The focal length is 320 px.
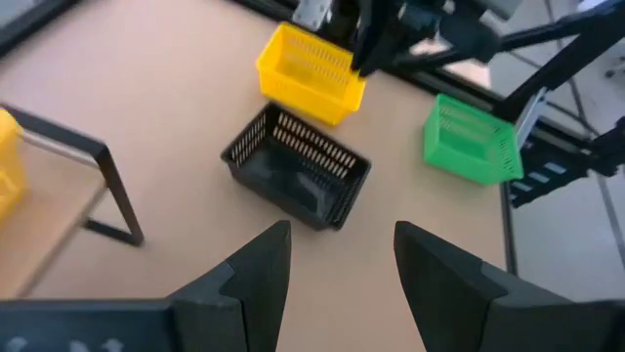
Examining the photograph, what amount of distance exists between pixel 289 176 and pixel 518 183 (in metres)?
0.59

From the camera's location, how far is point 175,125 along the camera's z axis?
41.4 cm

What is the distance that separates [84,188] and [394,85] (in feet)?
1.71

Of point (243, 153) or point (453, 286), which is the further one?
point (243, 153)

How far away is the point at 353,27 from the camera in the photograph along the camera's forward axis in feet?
1.81

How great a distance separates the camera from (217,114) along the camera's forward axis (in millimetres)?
442

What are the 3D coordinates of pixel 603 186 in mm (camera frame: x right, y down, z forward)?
(1999, 47, 2172)

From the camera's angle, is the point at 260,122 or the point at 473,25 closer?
the point at 473,25

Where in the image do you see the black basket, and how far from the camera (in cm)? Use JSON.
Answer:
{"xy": [296, 167], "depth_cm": 43.8}

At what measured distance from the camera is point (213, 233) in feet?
1.20

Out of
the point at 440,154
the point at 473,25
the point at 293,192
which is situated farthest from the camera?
the point at 440,154

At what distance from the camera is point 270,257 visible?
0.252 ft

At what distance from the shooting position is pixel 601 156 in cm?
64.4

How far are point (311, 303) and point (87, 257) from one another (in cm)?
23.8

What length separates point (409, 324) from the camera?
1.266ft

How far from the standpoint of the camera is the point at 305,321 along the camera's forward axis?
352 millimetres

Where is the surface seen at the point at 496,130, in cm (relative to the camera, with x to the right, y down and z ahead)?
(32.3, -8.7, 55.8)

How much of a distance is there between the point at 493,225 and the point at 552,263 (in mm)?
1588
